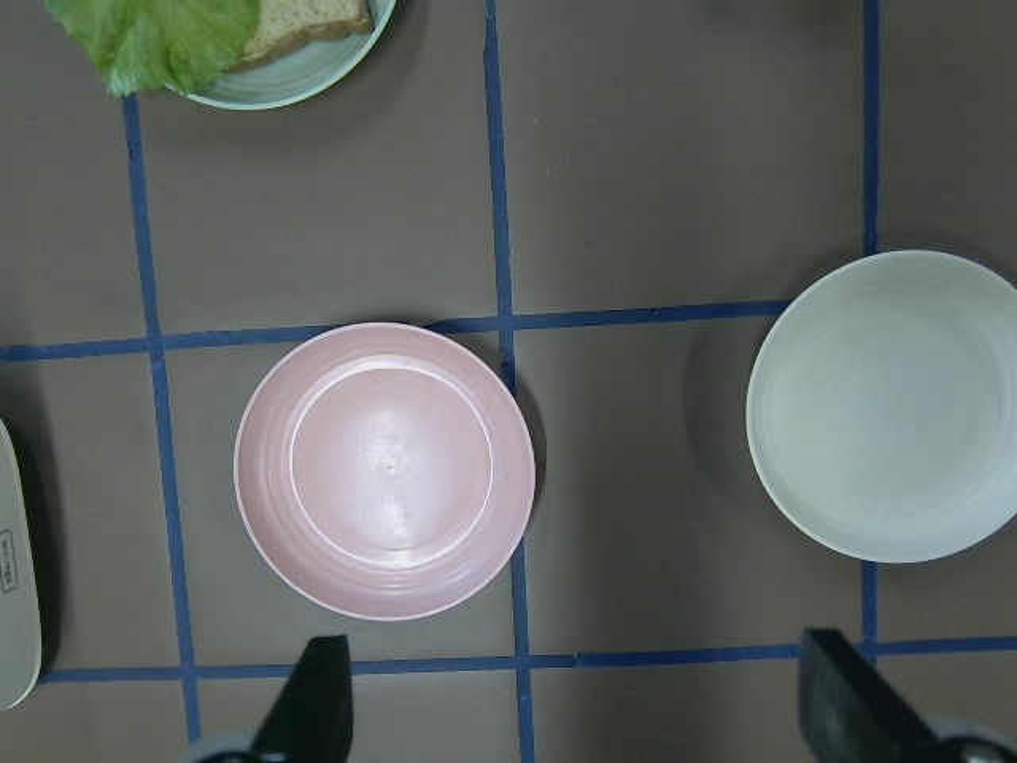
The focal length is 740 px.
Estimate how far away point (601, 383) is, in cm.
50.3
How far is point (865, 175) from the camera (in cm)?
48.2
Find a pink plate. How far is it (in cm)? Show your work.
Position in the image: (383, 457)
Endpoints: (234, 471), (534, 471)
Span in pixels = 534 - 234 = 300 px
True span ≈ 20.5 cm
Distance from the camera = focal length * true span / span in pixels = 740 * 20.5 / 300 = 50.6 cm
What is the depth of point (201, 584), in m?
0.528
